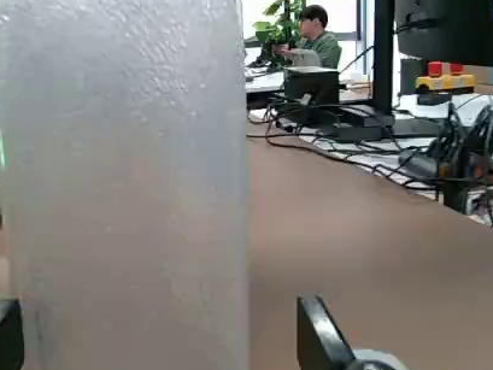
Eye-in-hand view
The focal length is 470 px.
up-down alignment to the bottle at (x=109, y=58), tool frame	7.9 cm up
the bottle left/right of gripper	left
